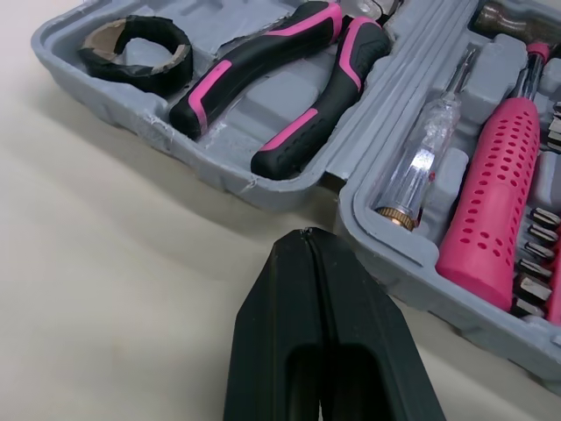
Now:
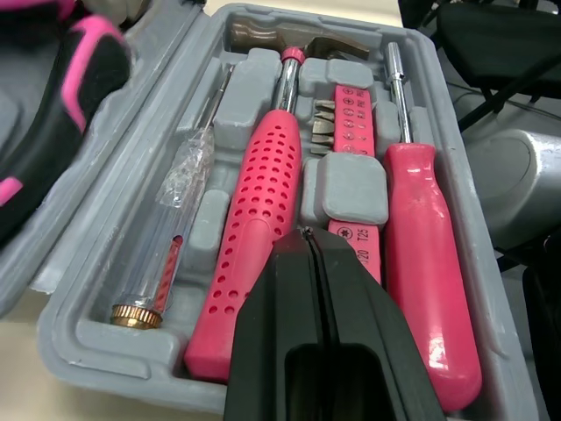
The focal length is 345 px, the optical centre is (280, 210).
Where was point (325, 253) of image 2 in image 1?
on the gripper
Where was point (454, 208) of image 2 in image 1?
out of view
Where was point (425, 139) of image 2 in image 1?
out of view
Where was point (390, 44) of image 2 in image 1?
out of view
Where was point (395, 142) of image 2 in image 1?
out of view
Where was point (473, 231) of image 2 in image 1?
out of view
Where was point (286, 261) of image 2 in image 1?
on the gripper
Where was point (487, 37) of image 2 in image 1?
out of view
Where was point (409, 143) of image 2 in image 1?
out of view
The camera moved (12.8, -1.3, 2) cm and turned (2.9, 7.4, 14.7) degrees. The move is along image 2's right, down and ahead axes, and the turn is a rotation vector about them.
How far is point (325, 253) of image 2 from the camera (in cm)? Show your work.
In image 1: it moves with the camera, so can't triangulate
Estimated depth ≈ 7.6 cm
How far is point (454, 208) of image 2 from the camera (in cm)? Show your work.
In image 1: out of view, so can't triangulate
Estimated depth ≈ 11.6 cm
